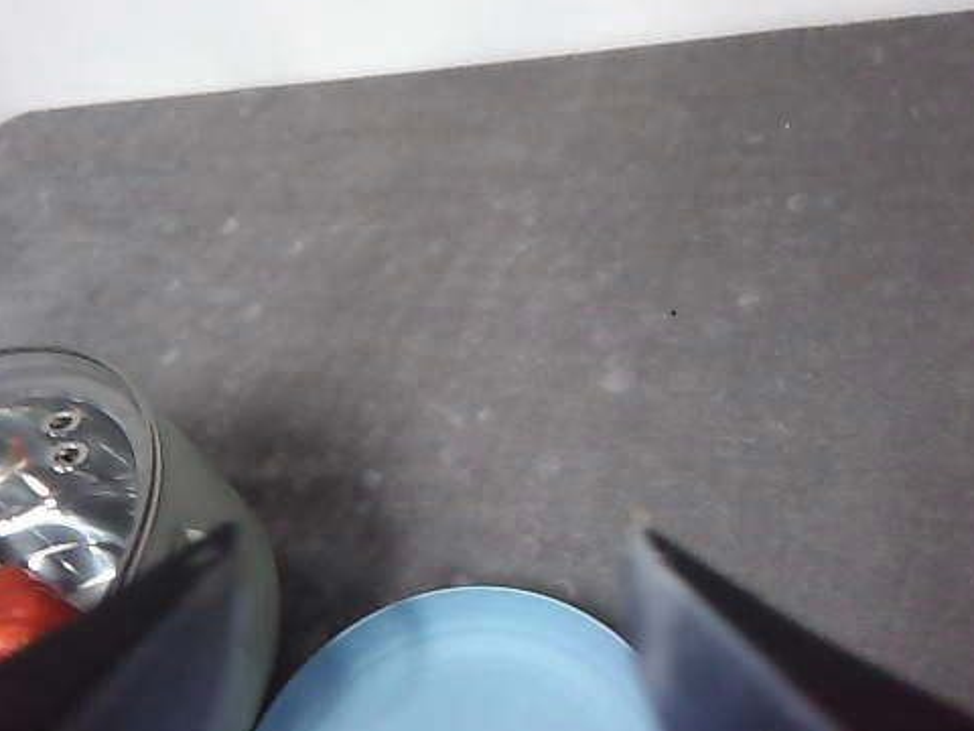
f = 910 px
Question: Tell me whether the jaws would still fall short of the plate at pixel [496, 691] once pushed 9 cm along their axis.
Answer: Yes.

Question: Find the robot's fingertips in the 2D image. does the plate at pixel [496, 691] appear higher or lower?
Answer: In the 2D image, the plate at pixel [496, 691] appears lower than the robot's fingertips.

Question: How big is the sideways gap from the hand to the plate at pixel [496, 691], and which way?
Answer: It comes to 2.8 cm right.

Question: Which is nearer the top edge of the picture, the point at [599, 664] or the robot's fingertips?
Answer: The robot's fingertips are closer to the top edge than the point at [599, 664].

